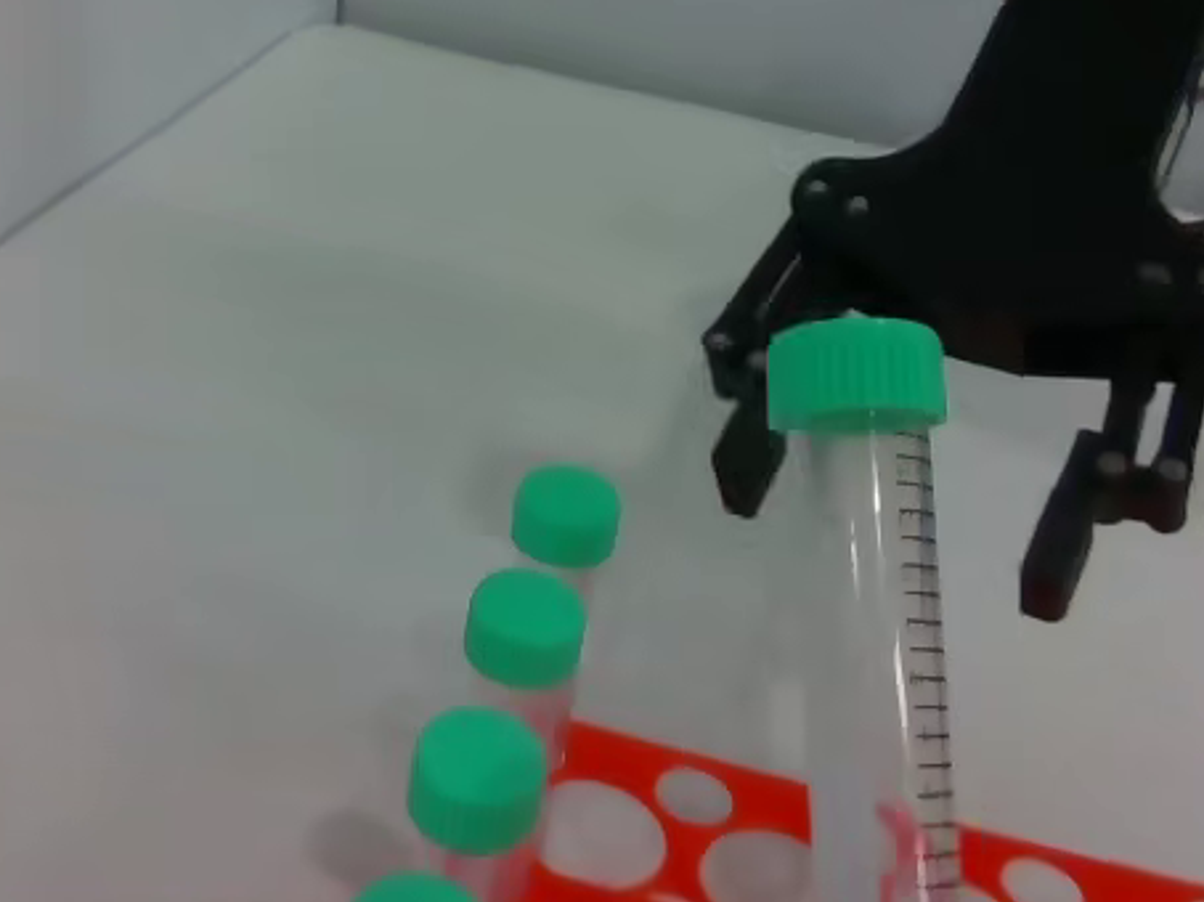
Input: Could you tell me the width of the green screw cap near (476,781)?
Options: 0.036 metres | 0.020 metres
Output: 0.020 metres
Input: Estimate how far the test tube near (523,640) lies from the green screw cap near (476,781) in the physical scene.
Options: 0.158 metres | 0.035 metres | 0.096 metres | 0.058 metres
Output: 0.035 metres
